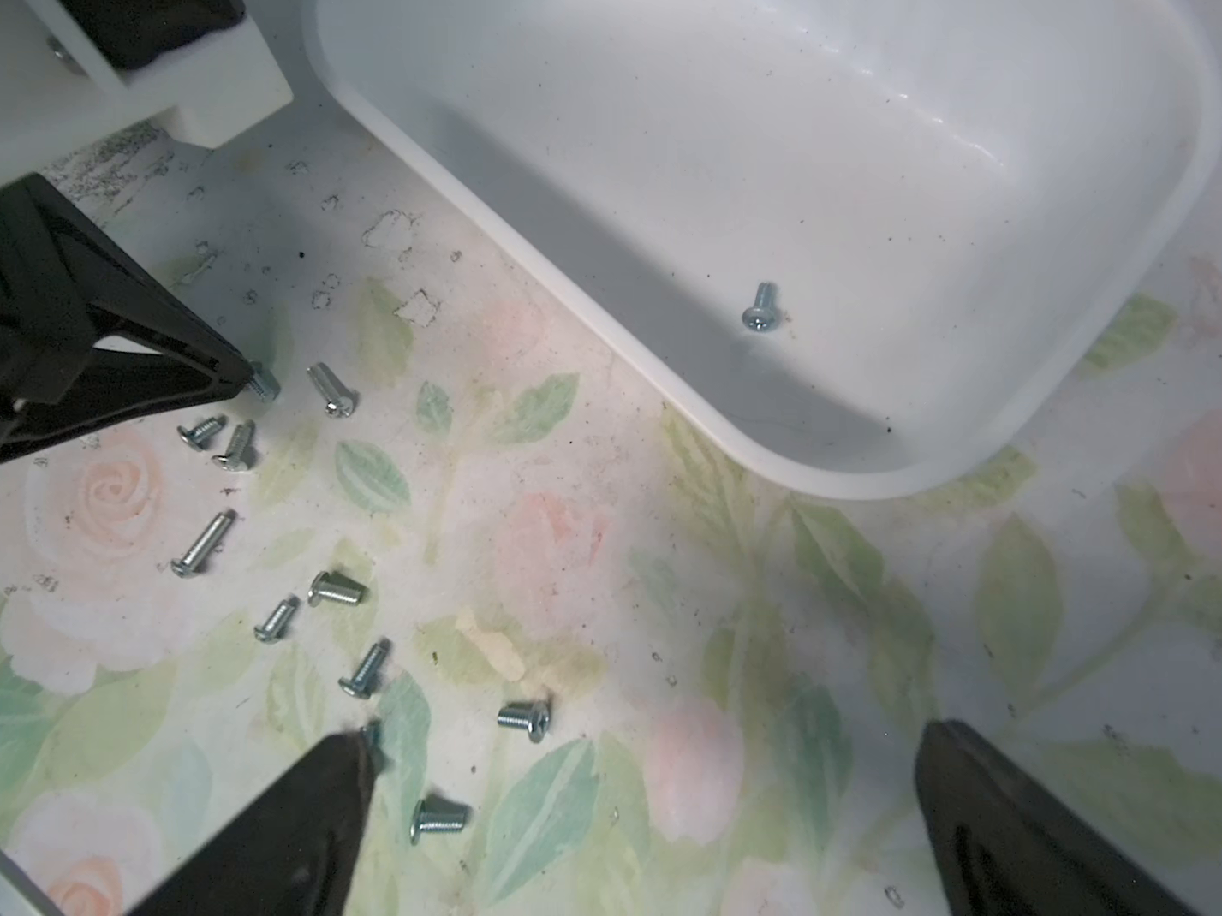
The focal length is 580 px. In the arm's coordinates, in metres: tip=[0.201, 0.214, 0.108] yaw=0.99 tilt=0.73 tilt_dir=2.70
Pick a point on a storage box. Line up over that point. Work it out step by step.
Storage box: pixel (1208, 112)
Where the gripper would land: (665, 664)
Gap right in the image ≈ 0.140 m
Gap up in the image ≈ 0.130 m
Image right, in the arm's axes = (cos(yaw), sin(yaw)) = (cos(0.99), sin(0.99)) = (0.549, 0.836)
Image up, in the arm's axes = (-sin(yaw), cos(yaw)) = (-0.836, 0.549)
Move = gap right · image right + gap up · image up = 0.140 · (0.549, 0.836) + 0.130 · (-0.836, 0.549) = (-0.032, 0.188) m
Target = tip + move = (0.201, 0.214) + (-0.032, 0.188) = (0.169, 0.402) m
Length of the move = √((-0.032)² + 0.188²) = 0.191 m
Lined up before moving (within 0.02 m)? 0.191 ≥ 0.02, so no
